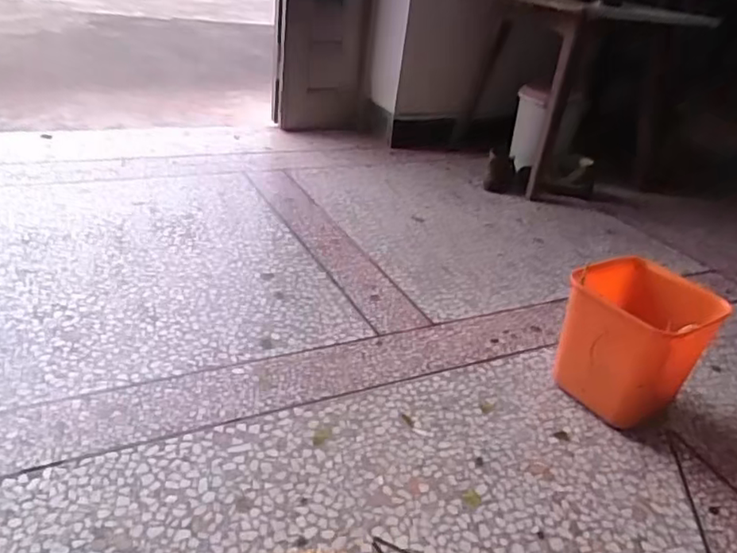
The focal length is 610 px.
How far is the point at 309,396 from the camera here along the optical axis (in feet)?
3.715

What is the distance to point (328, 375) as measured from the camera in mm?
1192

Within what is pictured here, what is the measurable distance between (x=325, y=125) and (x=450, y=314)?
4.967ft

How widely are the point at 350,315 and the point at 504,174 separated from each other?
128.0 cm

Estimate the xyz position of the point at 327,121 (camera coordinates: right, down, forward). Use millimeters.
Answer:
(-181, -684, 2712)

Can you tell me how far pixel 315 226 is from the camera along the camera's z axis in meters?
1.785

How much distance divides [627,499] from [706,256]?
1.281 m

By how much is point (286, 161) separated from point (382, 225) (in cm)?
53.2

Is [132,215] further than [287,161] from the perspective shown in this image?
No

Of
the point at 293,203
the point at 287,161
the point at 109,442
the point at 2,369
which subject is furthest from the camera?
the point at 287,161

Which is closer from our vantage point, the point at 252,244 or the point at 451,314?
the point at 451,314

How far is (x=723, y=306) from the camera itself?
3.629 ft

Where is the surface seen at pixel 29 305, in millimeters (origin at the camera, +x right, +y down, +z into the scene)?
(-703, 60, 1271)

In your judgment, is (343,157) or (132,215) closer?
(132,215)

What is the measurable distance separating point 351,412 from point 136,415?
0.369m

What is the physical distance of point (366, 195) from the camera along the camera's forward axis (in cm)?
203.5

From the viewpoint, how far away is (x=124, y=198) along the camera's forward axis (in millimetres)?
1779

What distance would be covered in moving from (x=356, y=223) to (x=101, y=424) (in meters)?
1.005

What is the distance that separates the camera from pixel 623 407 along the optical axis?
115.8 cm

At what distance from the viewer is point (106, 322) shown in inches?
49.19

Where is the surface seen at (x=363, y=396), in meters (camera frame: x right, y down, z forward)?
(-0.010, 0.225, 1.147)

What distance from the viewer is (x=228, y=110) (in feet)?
8.810

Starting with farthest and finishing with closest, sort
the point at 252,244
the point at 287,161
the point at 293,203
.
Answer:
the point at 287,161 → the point at 293,203 → the point at 252,244
